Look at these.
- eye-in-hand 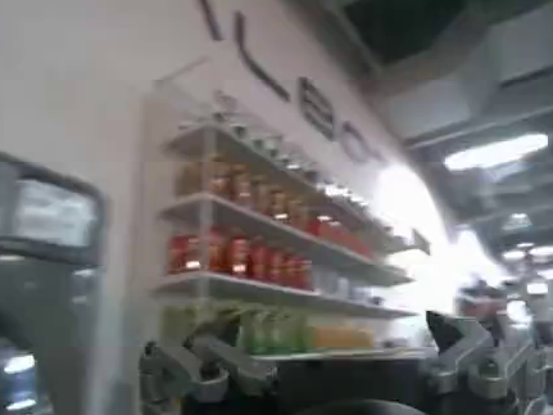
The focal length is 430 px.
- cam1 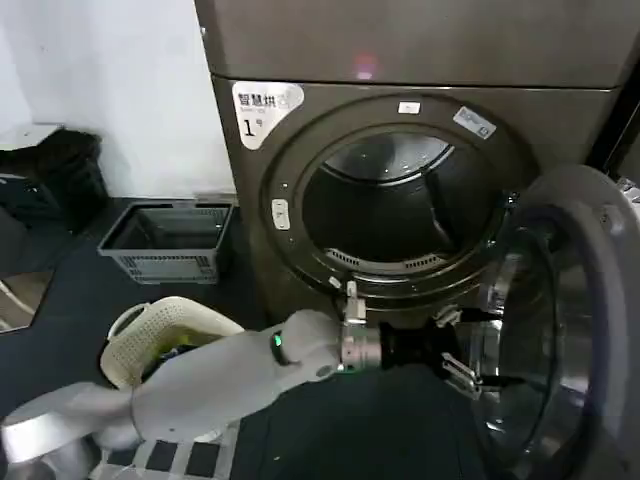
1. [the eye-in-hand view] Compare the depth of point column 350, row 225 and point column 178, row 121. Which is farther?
point column 350, row 225
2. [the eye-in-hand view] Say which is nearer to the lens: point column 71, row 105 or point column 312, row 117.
point column 71, row 105
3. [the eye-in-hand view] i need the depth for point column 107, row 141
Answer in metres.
approx. 1.72 m
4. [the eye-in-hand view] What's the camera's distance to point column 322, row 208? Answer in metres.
approx. 2.72 m
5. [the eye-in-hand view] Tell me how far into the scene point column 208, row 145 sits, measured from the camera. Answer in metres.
approx. 1.71 m
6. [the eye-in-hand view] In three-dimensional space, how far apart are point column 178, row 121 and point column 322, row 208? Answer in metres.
approx. 1.13 m
